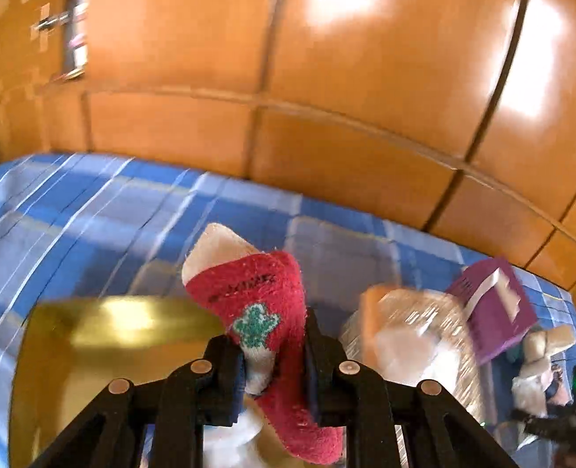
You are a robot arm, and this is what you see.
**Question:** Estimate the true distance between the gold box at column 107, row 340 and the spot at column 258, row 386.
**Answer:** 23.8 centimetres.

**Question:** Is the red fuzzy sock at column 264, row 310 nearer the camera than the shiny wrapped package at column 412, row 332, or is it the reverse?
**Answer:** The red fuzzy sock.

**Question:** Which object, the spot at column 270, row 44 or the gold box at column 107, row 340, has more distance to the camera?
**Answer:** The spot at column 270, row 44.

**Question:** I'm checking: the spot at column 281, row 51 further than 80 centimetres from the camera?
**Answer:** No.

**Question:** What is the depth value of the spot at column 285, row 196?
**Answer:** 47.8 centimetres.

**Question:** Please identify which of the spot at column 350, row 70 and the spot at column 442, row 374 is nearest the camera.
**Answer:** The spot at column 442, row 374.

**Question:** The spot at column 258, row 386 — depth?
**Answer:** 8.9 centimetres.

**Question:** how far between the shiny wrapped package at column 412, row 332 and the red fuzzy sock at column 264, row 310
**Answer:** 15.1 centimetres.

